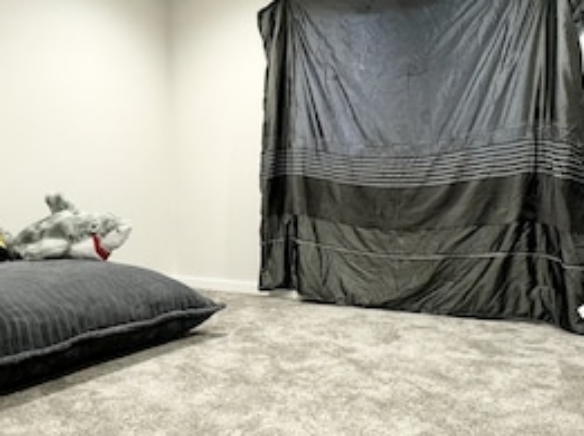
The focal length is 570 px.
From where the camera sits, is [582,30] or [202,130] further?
[202,130]

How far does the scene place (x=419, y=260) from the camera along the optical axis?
3.58m

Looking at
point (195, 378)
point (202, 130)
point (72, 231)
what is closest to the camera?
point (195, 378)

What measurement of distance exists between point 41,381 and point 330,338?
142 cm

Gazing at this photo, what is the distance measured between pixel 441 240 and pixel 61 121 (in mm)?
2506

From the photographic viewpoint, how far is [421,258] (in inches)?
141

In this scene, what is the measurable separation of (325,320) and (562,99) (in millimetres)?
1708

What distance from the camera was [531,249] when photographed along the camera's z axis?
10.8 ft

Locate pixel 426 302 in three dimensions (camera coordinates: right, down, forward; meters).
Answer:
(0.77, 0.52, 3.54)

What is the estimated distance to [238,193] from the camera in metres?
4.29

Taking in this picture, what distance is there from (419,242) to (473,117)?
787 millimetres

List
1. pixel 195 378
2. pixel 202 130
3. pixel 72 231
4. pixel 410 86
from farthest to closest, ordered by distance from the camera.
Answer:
1. pixel 202 130
2. pixel 410 86
3. pixel 72 231
4. pixel 195 378

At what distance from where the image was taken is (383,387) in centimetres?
219

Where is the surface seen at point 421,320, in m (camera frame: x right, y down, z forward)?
(0.71, 0.60, 3.35)

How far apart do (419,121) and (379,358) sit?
1.63 meters

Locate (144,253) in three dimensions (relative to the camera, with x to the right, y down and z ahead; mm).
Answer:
(-1160, 283, 4225)

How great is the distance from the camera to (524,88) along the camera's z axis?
10.8 feet

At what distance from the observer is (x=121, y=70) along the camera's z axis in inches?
159

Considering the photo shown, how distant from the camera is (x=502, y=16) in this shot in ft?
11.0

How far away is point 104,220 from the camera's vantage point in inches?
121

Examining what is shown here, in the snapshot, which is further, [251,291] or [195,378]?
[251,291]

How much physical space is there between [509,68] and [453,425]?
220 centimetres
